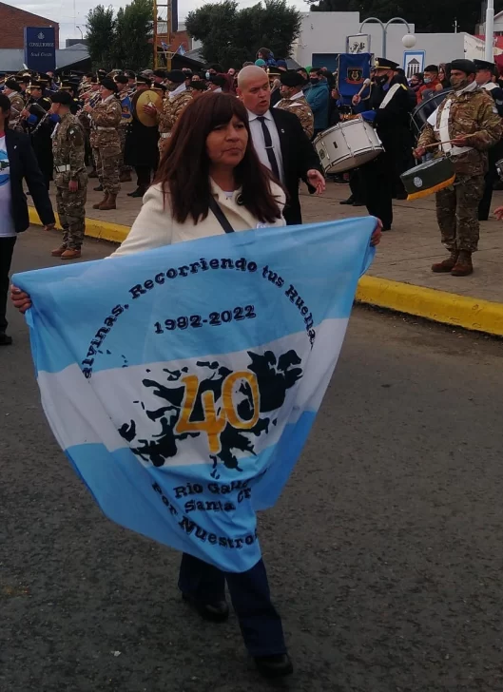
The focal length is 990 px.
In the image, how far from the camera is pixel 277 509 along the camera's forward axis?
4316mm

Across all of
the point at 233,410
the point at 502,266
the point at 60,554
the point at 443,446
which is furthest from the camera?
the point at 502,266

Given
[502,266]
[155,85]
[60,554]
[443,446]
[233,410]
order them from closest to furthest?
[233,410] < [60,554] < [443,446] < [502,266] < [155,85]

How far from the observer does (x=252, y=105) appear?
19.8ft

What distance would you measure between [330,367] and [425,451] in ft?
6.43

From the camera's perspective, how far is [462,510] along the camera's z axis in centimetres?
427

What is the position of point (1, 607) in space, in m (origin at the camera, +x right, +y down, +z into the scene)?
(-0.89, 0.93, 3.50)

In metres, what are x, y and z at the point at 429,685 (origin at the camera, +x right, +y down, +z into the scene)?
(0.54, 1.04, 3.01)

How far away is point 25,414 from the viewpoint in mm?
5727

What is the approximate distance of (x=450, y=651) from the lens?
3.19 m

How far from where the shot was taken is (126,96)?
1811cm

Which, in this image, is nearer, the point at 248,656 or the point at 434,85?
the point at 248,656

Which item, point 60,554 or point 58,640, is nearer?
point 58,640

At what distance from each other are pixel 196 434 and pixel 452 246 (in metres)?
6.43

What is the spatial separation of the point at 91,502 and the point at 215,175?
1808mm

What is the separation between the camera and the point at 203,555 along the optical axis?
2.93 metres

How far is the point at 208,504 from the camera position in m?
2.93

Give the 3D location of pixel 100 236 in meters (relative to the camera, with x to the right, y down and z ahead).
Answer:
(-2.01, -1.46, 13.15)

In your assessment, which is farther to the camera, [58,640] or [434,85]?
[434,85]

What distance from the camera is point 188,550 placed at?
117 inches

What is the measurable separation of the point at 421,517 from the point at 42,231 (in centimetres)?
1100

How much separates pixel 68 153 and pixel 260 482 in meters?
8.56

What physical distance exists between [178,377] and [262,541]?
4.28ft
